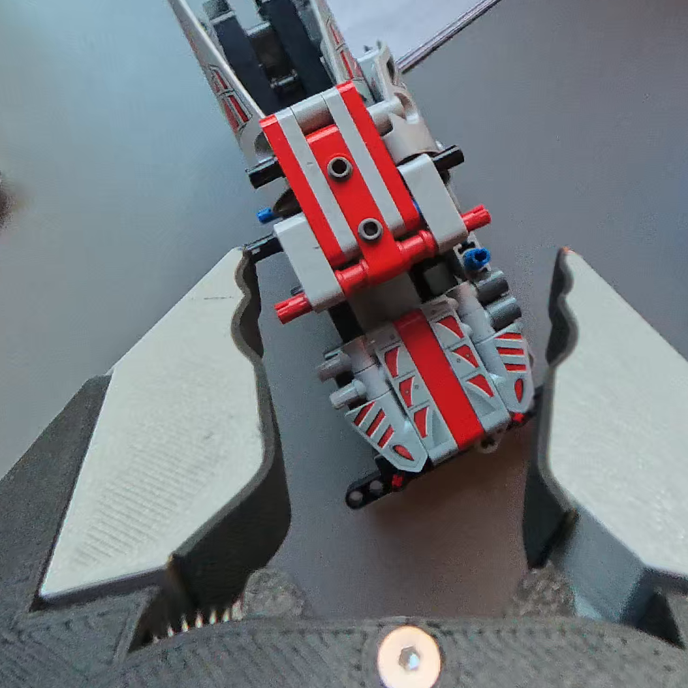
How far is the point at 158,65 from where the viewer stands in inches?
8.84

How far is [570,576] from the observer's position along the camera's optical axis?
0.230 feet

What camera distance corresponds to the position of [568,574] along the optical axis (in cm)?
7.1

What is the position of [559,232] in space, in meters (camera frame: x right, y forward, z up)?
(0.090, 0.204, 0.047)

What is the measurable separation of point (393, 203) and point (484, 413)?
6.0 cm

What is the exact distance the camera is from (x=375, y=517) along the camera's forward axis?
0.683 feet

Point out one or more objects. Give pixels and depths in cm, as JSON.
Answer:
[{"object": "table", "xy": [662, 148], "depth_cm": 20.1}, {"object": "red-and-grey model", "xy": [370, 257], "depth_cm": 12.3}]

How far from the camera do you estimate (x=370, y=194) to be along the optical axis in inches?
4.77

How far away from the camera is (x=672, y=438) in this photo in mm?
74

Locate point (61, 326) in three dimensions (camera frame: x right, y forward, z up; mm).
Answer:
(-109, 224, 9)

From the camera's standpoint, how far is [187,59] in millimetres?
223

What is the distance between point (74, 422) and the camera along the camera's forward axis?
87 millimetres
